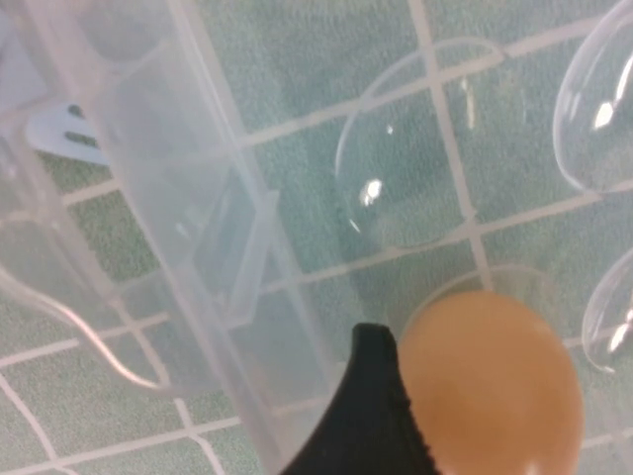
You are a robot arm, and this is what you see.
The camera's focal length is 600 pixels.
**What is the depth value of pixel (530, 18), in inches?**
Approximately 4.7 inches.

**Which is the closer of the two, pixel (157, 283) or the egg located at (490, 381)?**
The egg located at (490, 381), I think.

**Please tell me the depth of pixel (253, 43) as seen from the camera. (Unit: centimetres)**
12.6 centimetres.

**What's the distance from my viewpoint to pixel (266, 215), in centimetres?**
Estimated at 14.5 centimetres.

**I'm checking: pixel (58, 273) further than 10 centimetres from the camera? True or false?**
True.

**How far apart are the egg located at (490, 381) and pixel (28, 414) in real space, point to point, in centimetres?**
My estimate is 14.0 centimetres.

